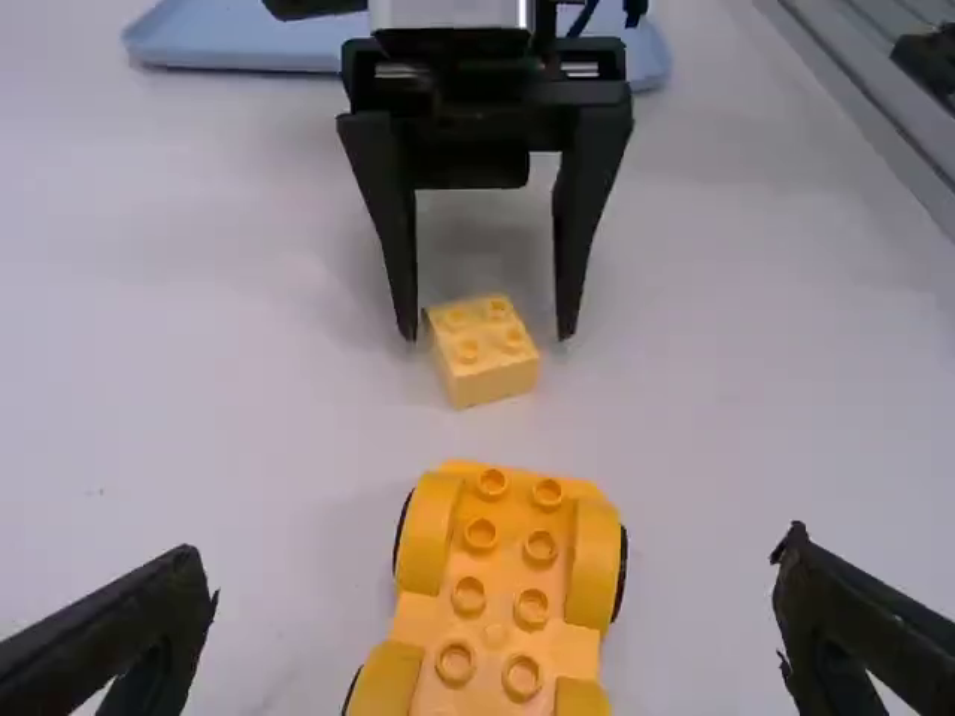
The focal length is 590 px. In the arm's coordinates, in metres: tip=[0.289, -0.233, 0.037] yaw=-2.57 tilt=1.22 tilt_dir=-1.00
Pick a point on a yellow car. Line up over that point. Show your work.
Yellow car: at (509, 563)
Spot straight below the gripper: (496, 674)
Offset right in the picture ≈ 0.003 m
Offset up in the picture ≈ 0.028 m
Picture right, in the arm's axes = (cos(yaw), sin(yaw)) = (cos(-2.57), sin(-2.57)) = (-0.841, -0.541)
Picture up, in the arm's axes = (-sin(yaw), cos(yaw)) = (0.541, -0.841)
Move = offset right · picture right + offset up · picture up = 0.003 · (-0.841, -0.541) + 0.028 · (0.541, -0.841) = (0.013, -0.025) m
Goal = tip + move = (0.289, -0.233) + (0.013, -0.025) = (0.302, -0.258) m
Distance to move = √(0.013² + (-0.025)²) = 0.028 m
Lined up before the move (within 0.02 m)? 0.028 ≥ 0.02, so no
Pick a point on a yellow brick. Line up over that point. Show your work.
Yellow brick: at (485, 354)
Spot straight below the gripper: (496, 674)
Offset right in the picture ≈ -0.003 m
Offset up in the picture ≈ 0.106 m
Picture right, in the arm's axes = (cos(yaw), sin(yaw)) = (cos(-2.57), sin(-2.57)) = (-0.841, -0.541)
Picture up, in the arm's axes = (-sin(yaw), cos(yaw)) = (0.541, -0.841)
Move = offset right · picture right + offset up · picture up = -0.003 · (-0.841, -0.541) + 0.106 · (0.541, -0.841) = (0.060, -0.088) m
Goal = tip + move = (0.289, -0.233) + (0.060, -0.088) = (0.349, -0.321) m
Distance to move = √(0.060² + (-0.088)²) = 0.107 m
Lined up before the move (within 0.02 m)? 0.107 ≥ 0.02, so no
